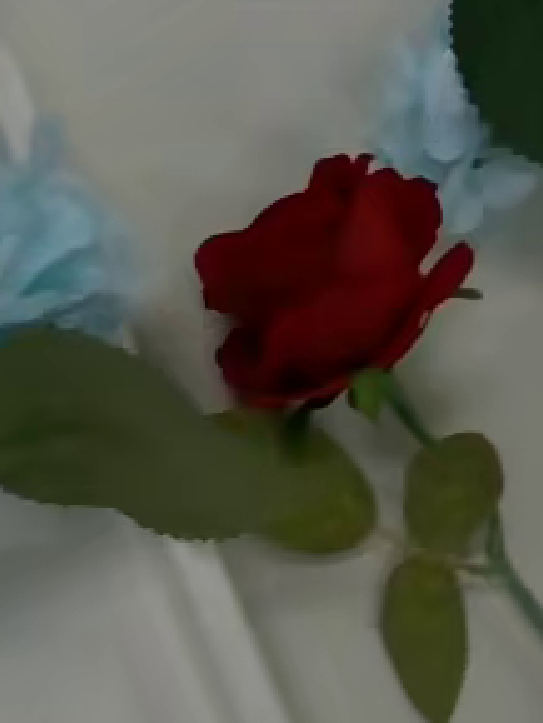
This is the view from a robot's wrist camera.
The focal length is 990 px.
distance from the surface at (x=409, y=454) to the red rose at pixel (x=326, y=283) is roughly 8.9cm
Between the surface at (x=431, y=514) and the red rose at pixel (x=326, y=283), the nearer to the camera turns out to be the red rose at pixel (x=326, y=283).
The segment joining the surface at (x=321, y=674) and the surface at (x=113, y=521) has a length of 8.9cm.
Comparing the surface at (x=409, y=454) with the surface at (x=161, y=516), the object at greater depth is the surface at (x=409, y=454).
The surface at (x=121, y=606) appears at a camera distance of 31.3cm.
Looking through the camera, the surface at (x=113, y=521) is about 32.1cm away.
Looking through the camera, the surface at (x=321, y=674) is about 32.9cm away.
From the lens, the surface at (x=536, y=121) is about 33.5cm away.
